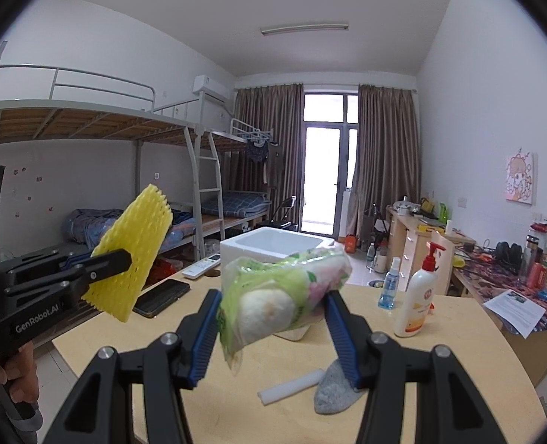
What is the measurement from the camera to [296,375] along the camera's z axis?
11.43 inches

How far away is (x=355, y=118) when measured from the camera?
3.468 metres

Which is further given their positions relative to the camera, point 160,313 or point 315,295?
point 160,313

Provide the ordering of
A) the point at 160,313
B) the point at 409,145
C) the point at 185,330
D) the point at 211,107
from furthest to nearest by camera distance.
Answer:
the point at 211,107 → the point at 409,145 → the point at 160,313 → the point at 185,330

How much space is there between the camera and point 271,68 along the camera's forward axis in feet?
11.619

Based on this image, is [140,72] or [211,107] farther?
[211,107]

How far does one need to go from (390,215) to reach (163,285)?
312.1cm

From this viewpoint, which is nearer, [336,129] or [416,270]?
[416,270]

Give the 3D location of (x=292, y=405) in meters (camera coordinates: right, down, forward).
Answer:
(0.026, 0.243, 0.232)

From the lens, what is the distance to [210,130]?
2.103 metres

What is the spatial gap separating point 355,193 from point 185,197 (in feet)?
8.716

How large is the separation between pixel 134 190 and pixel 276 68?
3.190 meters

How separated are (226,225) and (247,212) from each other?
595mm

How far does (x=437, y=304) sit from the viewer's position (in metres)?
0.475

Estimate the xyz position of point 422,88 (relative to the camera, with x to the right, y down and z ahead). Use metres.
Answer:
(2.336, -2.164, 2.586)

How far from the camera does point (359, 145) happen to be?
3.367m

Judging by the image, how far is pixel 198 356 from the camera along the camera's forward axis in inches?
2.74

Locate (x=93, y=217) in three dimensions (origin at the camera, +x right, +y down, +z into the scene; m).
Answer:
(-1.639, -0.071, 1.609)

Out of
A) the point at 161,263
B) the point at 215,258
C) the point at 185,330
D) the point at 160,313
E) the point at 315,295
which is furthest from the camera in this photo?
the point at 161,263

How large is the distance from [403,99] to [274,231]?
3.848 m

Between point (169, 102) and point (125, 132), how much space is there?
112.4cm

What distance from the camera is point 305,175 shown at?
3919 mm

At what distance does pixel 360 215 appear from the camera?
342.0 centimetres
